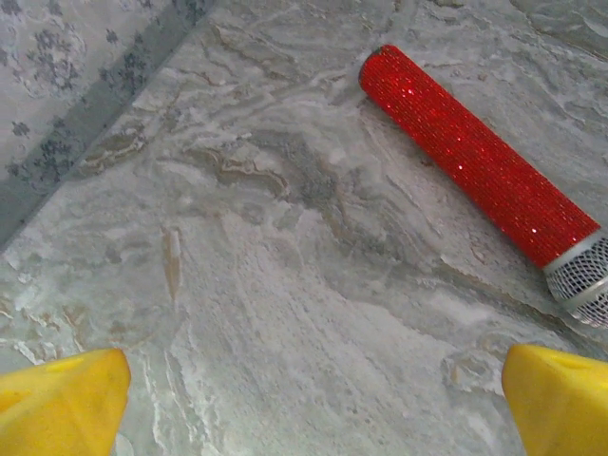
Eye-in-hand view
the spot at pixel (x=274, y=195) camera depth = 270 mm
the spot at pixel (x=83, y=371) depth (from camera) = 77 mm
the spot at pixel (x=21, y=214) distance to camera = 281 mm
sensor-to-spot at pixel (x=230, y=199) distance = 271 mm
the spot at pixel (x=396, y=81) depth estimate = 261 mm
